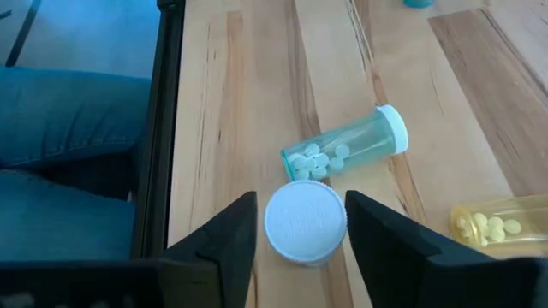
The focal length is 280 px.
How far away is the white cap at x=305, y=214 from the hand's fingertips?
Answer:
2.0 cm
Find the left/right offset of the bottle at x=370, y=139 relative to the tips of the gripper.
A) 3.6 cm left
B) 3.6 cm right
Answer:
B
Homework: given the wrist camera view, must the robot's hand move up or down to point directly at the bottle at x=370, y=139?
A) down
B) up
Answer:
B
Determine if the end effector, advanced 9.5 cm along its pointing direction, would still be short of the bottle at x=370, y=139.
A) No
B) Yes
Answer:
A
